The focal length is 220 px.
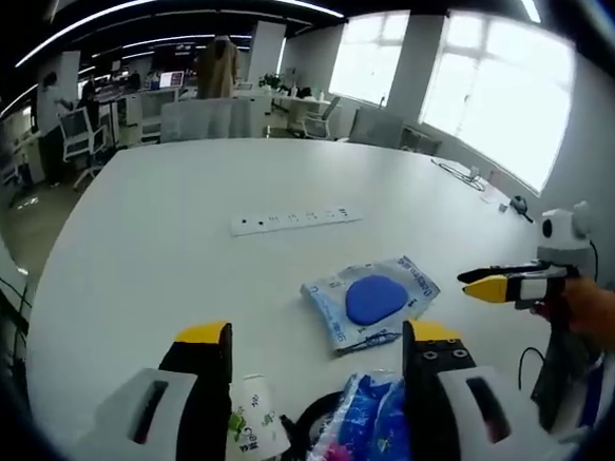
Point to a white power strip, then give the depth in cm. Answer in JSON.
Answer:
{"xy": [295, 221], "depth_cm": 45.9}

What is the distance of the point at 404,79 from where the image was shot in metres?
2.31

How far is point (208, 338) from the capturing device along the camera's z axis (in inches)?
3.33

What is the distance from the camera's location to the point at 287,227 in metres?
0.44

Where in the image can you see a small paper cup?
[254,419]

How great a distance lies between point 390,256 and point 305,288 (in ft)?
0.70

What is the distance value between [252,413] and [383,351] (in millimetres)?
193

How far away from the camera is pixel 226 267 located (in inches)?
13.02

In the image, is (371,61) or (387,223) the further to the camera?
(371,61)

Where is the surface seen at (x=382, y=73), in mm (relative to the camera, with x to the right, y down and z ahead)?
(1133, -2435, 2673)

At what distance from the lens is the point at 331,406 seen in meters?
0.18

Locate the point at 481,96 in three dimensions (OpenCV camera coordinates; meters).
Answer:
(1.839, -1.431, 1.489)

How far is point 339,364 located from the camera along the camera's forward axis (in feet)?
0.78

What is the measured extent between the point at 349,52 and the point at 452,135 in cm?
269.2

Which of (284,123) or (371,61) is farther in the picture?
(284,123)

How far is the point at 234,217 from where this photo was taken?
43.2 cm

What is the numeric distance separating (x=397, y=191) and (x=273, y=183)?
1.322ft

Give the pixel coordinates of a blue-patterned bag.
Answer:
(366, 427)

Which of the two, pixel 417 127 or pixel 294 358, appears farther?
pixel 417 127

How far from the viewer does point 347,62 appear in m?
3.26
